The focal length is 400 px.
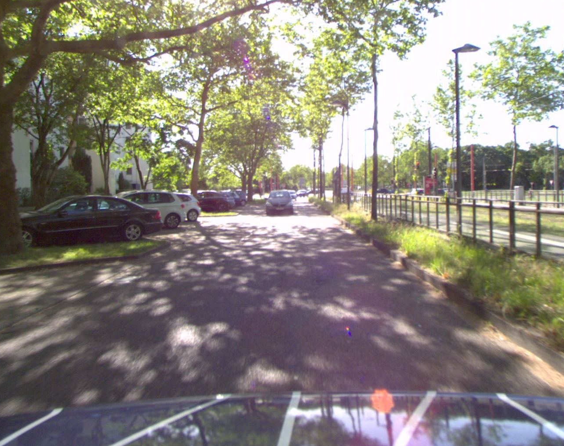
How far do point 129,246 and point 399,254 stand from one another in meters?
7.43

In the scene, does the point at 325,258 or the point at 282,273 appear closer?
the point at 282,273

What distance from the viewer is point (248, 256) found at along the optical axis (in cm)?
1036

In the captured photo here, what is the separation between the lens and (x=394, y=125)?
56.3 m

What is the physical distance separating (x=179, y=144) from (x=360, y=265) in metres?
38.1

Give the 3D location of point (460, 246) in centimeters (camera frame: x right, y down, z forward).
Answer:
(399, 49, 878)

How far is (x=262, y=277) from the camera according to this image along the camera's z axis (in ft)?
25.9

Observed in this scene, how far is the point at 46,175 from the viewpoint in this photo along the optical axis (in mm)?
25619

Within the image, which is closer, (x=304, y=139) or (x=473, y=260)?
(x=473, y=260)

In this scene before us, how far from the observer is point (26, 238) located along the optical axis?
10.4m

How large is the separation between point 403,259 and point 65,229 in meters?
8.74

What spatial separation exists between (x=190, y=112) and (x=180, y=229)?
12.7 metres

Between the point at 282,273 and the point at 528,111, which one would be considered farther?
the point at 528,111

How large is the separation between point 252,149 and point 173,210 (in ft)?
109

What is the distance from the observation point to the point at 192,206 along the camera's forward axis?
20.4 meters

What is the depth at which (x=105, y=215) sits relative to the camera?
11653 mm

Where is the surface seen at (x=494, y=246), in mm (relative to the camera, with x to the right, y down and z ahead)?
(4629, 504, 8510)

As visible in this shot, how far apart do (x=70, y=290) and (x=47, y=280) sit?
1048mm

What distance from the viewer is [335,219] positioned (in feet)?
67.6

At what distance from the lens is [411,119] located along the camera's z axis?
4683 cm

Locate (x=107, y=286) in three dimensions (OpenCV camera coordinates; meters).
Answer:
(-3.16, 1.14, 7.57)

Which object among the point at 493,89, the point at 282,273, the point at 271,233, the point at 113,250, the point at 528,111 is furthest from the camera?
the point at 493,89

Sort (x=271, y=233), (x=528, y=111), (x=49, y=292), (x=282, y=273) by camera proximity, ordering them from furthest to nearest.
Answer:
(x=528, y=111)
(x=271, y=233)
(x=282, y=273)
(x=49, y=292)
